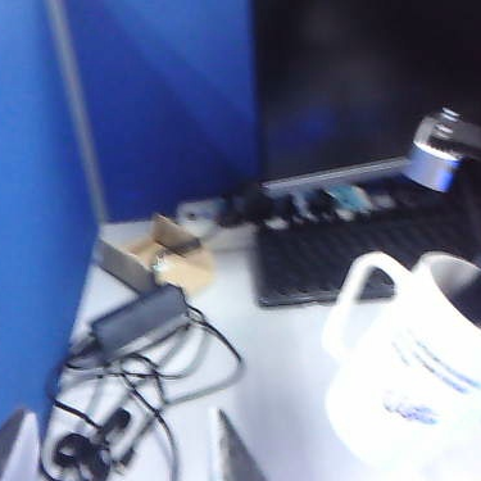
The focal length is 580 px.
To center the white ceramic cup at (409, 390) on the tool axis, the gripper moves 14 cm to the right and 18 cm down.
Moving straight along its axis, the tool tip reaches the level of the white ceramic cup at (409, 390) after 17 cm.
